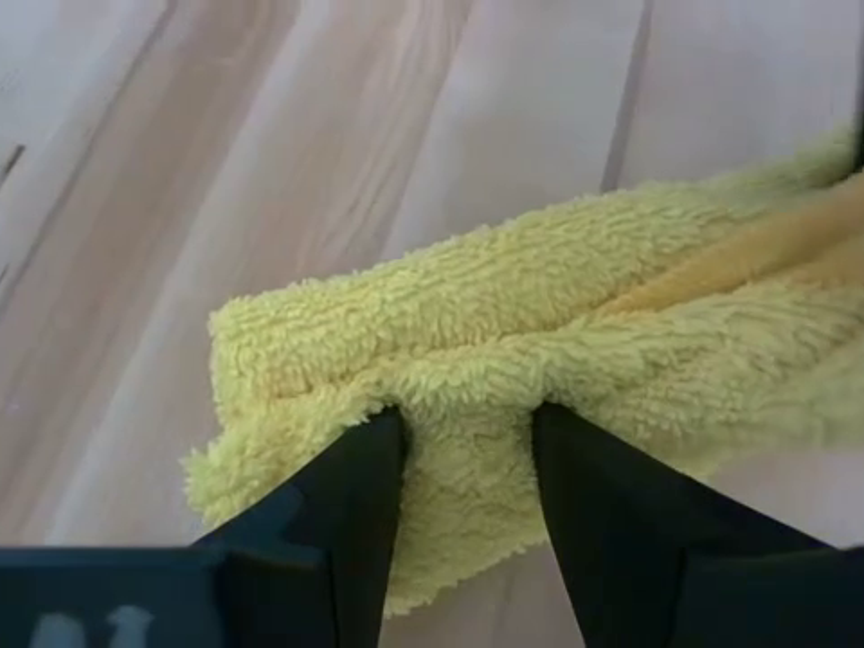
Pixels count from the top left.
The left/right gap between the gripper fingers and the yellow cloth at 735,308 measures 5.0 cm right.
